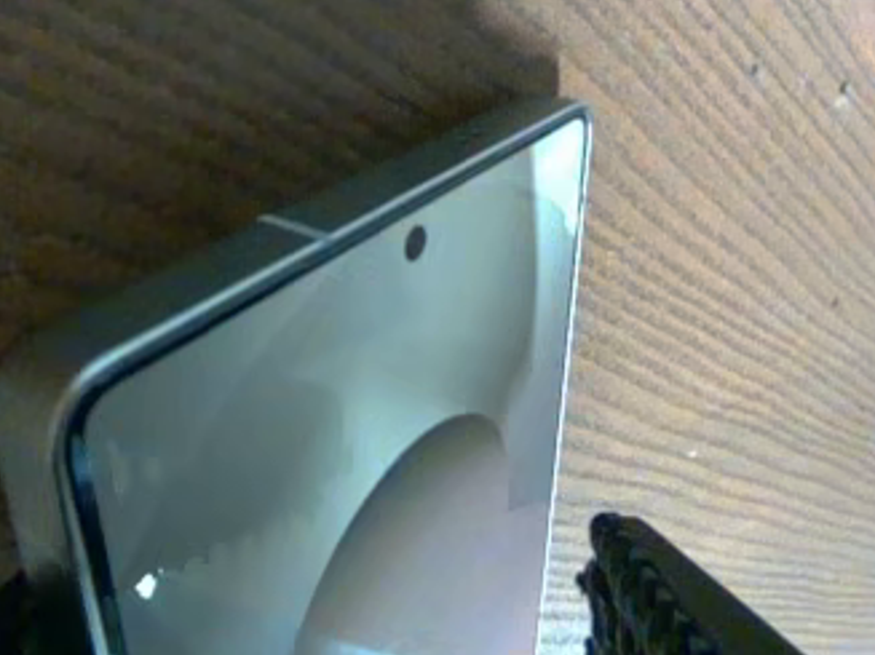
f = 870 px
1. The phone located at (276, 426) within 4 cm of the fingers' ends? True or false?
True
